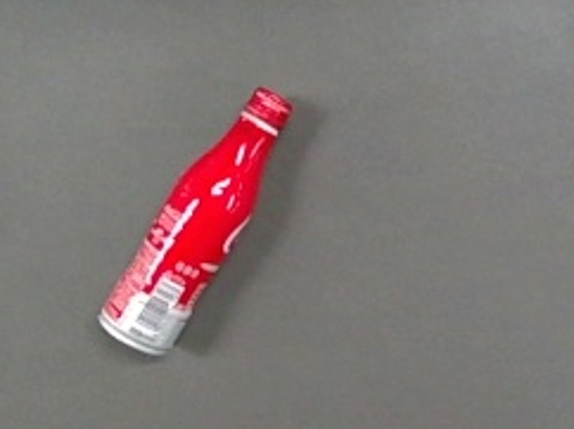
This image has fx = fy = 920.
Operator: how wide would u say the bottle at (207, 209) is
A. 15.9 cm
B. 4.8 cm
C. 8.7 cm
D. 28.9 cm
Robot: B
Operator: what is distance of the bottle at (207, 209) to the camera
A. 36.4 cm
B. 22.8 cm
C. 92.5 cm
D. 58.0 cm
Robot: D
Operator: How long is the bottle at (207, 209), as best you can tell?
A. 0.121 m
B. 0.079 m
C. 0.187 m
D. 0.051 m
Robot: C
